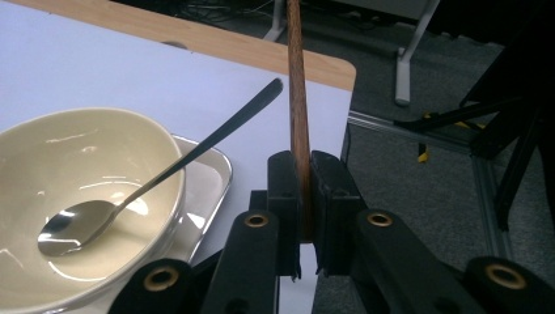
The distance separating the bowl at (85, 196) and pixel (375, 124) is roughly 120.9 cm.
In camera coordinates, pixel (460, 182) has a depth of 111.1 cm.
Comparing how far pixel (365, 127) and the bowl at (85, 196) are from the camera, the farther is pixel (365, 127).
The distance between the camera and pixel (334, 136) comes out to 28.6 cm.
Going straight from pixel (520, 251) to pixel (66, 72) covers 129.5 cm.
From the viewpoint of this photo, pixel (306, 247) is 21.2 cm away.
The camera is separated from pixel (375, 124) by 125.4 cm.
Pixel (520, 251) lies at roughly 95.0 cm from the camera.
